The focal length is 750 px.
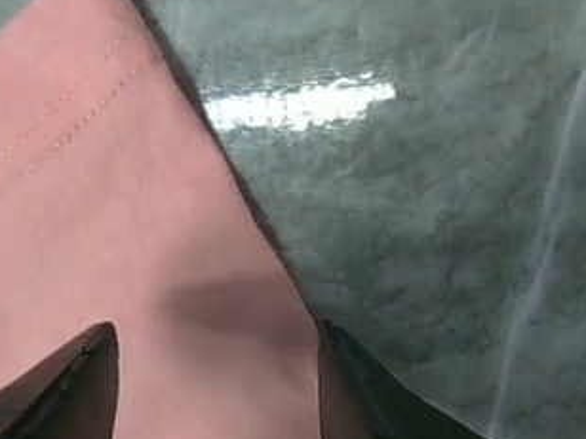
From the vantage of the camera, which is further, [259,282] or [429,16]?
[259,282]

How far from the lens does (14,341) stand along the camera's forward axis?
17.9 centimetres

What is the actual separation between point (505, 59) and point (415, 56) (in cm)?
1.5

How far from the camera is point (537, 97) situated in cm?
13.0

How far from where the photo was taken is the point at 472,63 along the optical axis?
13.2 centimetres

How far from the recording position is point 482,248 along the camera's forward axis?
13.9cm

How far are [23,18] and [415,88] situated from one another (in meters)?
0.084

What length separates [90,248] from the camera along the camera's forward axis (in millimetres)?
165

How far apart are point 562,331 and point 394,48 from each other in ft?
0.194

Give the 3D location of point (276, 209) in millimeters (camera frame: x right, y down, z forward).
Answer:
(-3, -2, 150)

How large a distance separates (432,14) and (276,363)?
7.5cm

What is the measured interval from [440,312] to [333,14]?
5.9cm

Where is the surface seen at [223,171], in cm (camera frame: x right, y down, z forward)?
(-1.4, -1.0, 15.1)

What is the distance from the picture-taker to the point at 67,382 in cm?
10.7

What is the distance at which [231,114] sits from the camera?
0.149m

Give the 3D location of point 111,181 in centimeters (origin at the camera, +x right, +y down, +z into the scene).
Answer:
(-3.9, -0.8, 15.9)

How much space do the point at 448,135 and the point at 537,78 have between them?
0.057 feet

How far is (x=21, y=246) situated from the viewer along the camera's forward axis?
171 millimetres

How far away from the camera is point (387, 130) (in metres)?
0.140

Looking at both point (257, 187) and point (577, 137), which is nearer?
point (577, 137)

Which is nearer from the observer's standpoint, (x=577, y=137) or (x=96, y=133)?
(x=577, y=137)
